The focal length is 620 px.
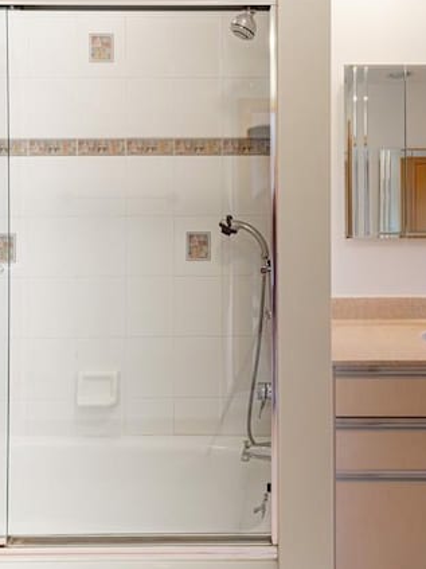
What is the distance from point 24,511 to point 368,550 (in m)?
1.01

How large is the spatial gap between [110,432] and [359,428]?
89 cm

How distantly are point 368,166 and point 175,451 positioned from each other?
1.29 meters

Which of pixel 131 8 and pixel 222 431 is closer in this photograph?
pixel 131 8

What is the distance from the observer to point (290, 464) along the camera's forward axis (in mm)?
1537

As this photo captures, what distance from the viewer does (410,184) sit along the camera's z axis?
2.36 metres

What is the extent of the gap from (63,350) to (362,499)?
1.11 m

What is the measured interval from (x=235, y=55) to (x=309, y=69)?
434mm

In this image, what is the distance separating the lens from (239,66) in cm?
181

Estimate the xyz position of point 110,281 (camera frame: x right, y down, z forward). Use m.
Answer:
(-0.36, -0.02, 2.28)

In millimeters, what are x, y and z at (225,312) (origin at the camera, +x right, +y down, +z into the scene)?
(49, 91, 2176)

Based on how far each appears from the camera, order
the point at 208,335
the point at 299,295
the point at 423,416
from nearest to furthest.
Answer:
the point at 299,295 < the point at 423,416 < the point at 208,335

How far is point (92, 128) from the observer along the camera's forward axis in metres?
2.16

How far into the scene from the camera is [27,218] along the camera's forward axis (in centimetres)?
212

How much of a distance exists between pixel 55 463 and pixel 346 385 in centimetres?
100

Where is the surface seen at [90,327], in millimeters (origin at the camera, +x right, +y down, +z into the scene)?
(-418, 140, 2268)

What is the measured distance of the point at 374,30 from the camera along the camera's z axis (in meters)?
2.33

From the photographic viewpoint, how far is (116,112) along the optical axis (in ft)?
7.11

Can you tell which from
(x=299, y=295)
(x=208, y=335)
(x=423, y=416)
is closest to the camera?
(x=299, y=295)

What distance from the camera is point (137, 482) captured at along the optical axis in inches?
87.1

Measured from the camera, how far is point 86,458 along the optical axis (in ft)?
7.38

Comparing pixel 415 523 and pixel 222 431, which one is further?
pixel 222 431
